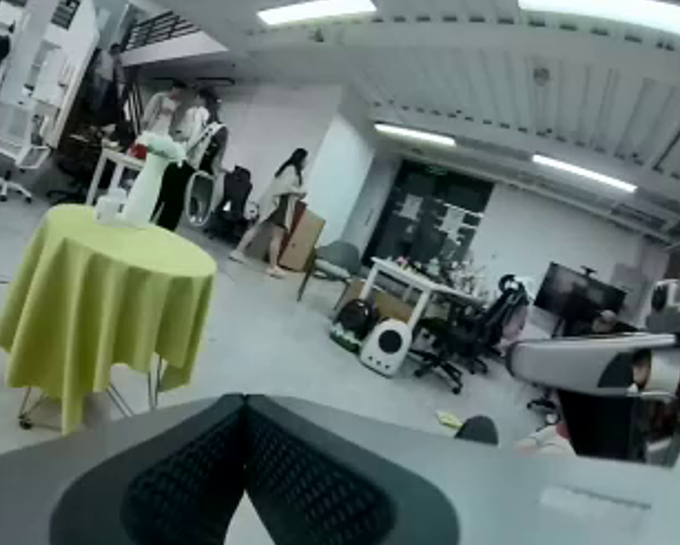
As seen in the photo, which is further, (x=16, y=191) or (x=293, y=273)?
(x=293, y=273)

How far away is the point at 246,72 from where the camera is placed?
184.48 inches

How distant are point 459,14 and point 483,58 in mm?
637

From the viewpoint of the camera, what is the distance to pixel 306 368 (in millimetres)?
2141

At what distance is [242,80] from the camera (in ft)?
16.298

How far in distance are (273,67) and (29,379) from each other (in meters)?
5.115

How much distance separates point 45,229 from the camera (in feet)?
1.988

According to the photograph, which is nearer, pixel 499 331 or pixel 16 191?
pixel 16 191

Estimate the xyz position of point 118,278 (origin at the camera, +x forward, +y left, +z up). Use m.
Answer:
(0.601, 0.460, -0.019)

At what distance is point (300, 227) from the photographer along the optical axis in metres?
4.568

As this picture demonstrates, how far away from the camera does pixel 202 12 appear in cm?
306.8

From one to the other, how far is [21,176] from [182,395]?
2978mm

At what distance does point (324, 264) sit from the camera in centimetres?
346.3

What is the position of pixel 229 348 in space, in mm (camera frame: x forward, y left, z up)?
(1880, 632, -463)

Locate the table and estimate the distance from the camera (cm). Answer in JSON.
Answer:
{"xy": [109, 300], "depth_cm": 60.3}

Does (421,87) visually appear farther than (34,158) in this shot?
Yes

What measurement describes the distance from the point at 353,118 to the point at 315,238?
189.0cm

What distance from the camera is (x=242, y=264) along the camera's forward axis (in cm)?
382.4
